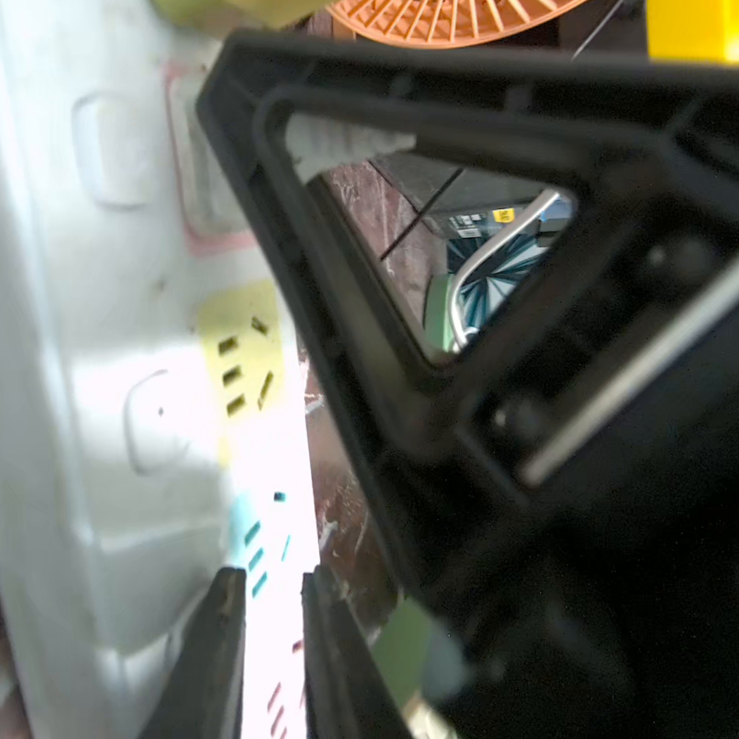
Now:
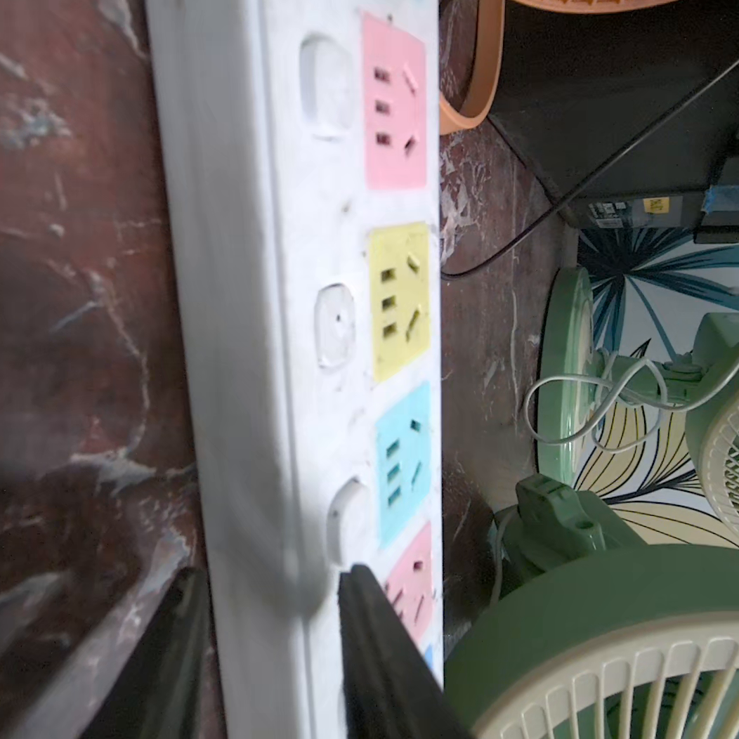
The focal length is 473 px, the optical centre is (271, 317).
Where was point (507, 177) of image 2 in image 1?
[376, 196]
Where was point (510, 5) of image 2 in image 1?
[359, 38]
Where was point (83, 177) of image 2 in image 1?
out of view
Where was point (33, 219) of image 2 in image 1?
out of view
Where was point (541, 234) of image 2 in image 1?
[413, 246]
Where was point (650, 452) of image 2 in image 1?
hidden
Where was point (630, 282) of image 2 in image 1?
[491, 283]
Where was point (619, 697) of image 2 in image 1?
hidden
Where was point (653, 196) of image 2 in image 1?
[500, 207]
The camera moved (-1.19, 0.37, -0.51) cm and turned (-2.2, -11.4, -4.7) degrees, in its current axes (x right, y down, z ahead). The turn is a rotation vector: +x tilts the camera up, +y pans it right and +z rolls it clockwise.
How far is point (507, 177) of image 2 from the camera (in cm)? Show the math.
Same point in image 1: (376, 196)
Lens distortion: small, but non-square pixels can throw off triangulation
Depth: about 30.6 cm
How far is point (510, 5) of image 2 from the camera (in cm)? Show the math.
Same point in image 1: (359, 38)
Lens distortion: small, but non-square pixels can throw off triangulation
Depth: about 23.6 cm
